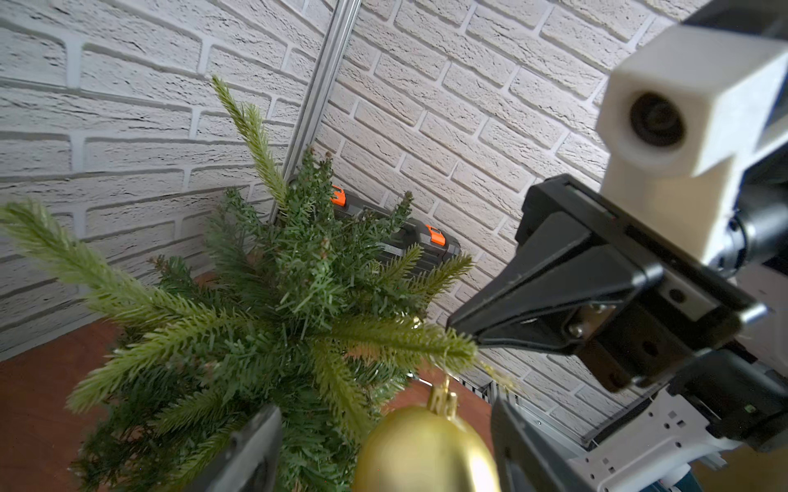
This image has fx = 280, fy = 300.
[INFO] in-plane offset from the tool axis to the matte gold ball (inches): 0.4 right, 0.2 down
